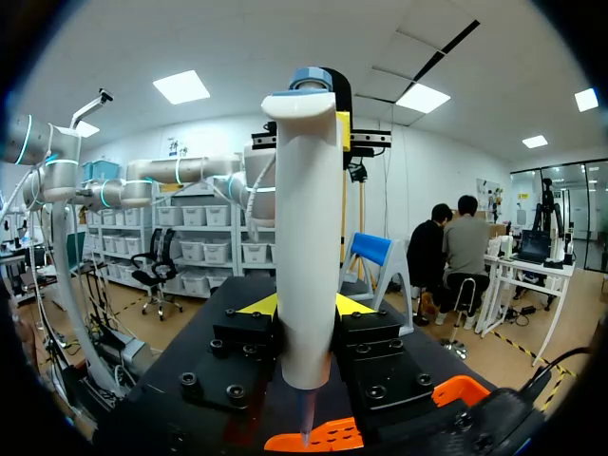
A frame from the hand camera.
Q1. Range to pixel column 347, row 199 (m)?
A1. around 2.74 m

Q2. Under 5.9 m from the camera, pixel column 411, row 226?
A2. yes

Q3. Not the pixel distance, the real one: how far is pixel column 416, row 90 from pixel column 260, row 261 (m)?
A3. around 2.81 m

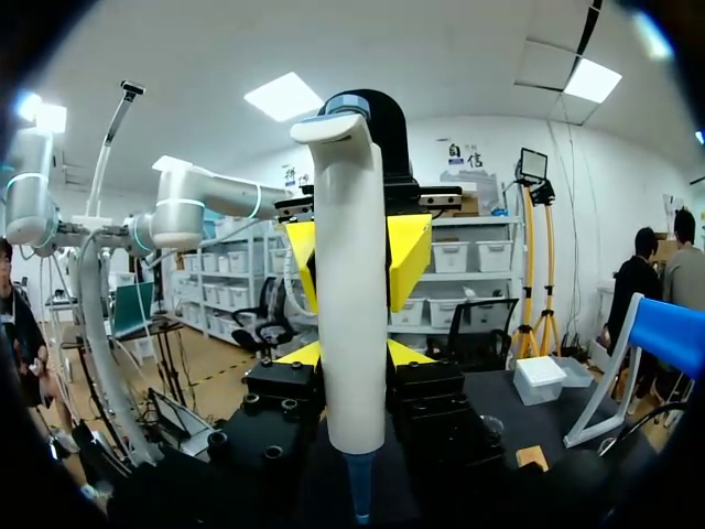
Q4. Range to pixel column 201, row 349 (m)?
A4. around 2.29 m

Q5. Under 0.8 m from the camera, pixel column 459, row 95?
A5. no

Q6. Not the pixel distance, the real one: how far is pixel column 224, row 255 from pixel column 459, row 95 (m)?
A6. around 3.19 m

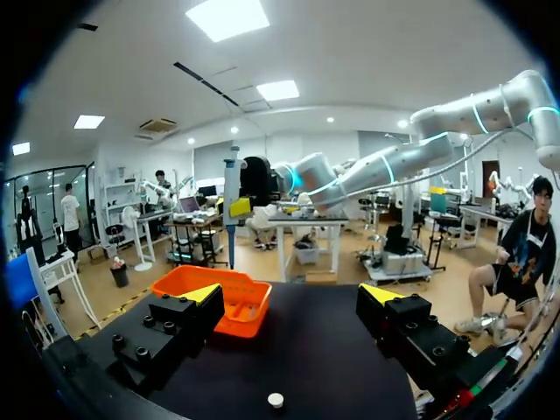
Q7. Range to pixel column 335, row 85 (m)?
A7. around 2.32 m

Q8. Under 1 m from the camera, the orange bin seen at column 229, row 297?
A8. yes

Q9. Not the pixel distance, the real one: how far is the orange bin seen at column 229, row 297 from pixel column 416, row 255 (m)?
A9. around 1.92 m

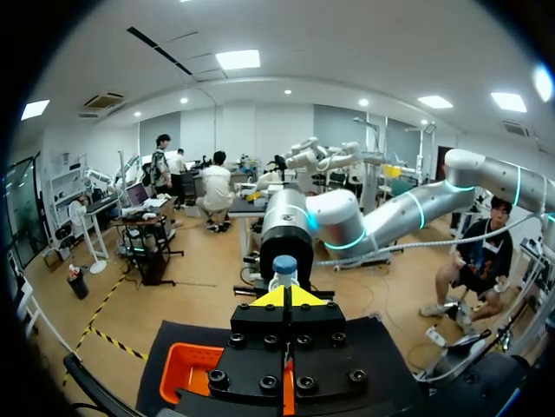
Q10. Range to pixel column 236, row 343 (m)?
A10. around 0.07 m

Q11. Under 1 m from the camera, pixel column 218, row 250?
A11. no

Q12. Not the pixel distance, the real one: how far is pixel column 412, row 133 from pixel column 400, row 288 (m)?
A12. around 5.78 m

